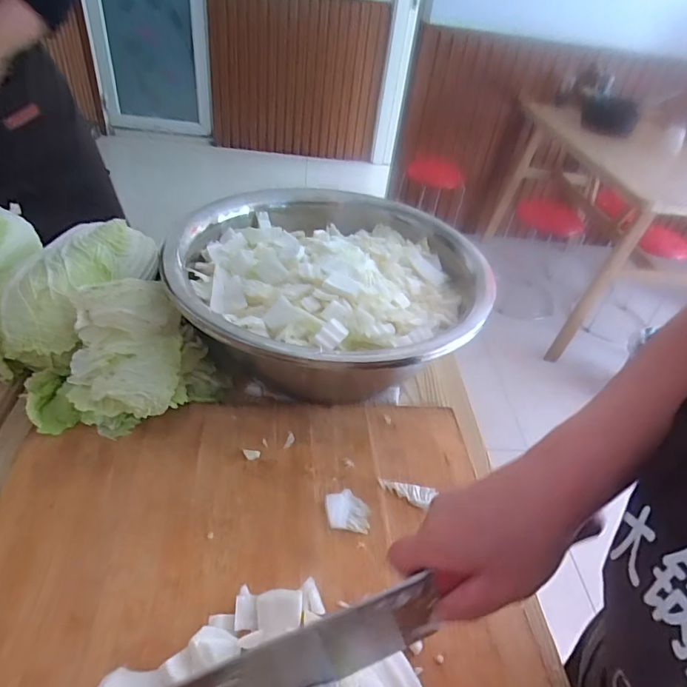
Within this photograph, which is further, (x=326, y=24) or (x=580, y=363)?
(x=580, y=363)

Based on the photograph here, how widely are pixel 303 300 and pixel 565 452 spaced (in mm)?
345

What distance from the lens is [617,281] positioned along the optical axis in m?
2.153

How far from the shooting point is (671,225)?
155.4 centimetres

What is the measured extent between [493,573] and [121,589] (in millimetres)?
333

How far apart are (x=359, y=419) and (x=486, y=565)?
0.338 metres

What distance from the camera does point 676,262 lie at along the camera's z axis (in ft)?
6.916

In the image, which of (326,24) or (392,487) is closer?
(392,487)

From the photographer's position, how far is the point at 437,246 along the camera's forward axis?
2.292 ft

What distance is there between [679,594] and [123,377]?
1.646 ft

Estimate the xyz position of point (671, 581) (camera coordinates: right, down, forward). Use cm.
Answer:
(13.0, 9.5, 18.7)

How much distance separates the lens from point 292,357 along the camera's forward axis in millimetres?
464

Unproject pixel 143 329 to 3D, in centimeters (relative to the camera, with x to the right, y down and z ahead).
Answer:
(-22.7, -1.6, 53.4)

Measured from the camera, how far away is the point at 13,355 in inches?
21.13

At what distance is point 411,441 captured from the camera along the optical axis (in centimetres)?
58.4

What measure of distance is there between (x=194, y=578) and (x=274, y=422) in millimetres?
194

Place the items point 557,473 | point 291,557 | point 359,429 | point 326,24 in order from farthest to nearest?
point 326,24 > point 359,429 > point 291,557 > point 557,473

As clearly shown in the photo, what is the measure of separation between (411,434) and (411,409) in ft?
0.132

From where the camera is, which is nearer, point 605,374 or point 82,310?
point 82,310

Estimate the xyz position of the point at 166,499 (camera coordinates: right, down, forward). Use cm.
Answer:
(-18.2, 16.0, 48.3)

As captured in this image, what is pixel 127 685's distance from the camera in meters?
0.347

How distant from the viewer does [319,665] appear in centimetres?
31.8

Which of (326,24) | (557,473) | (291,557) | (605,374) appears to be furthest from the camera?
(605,374)
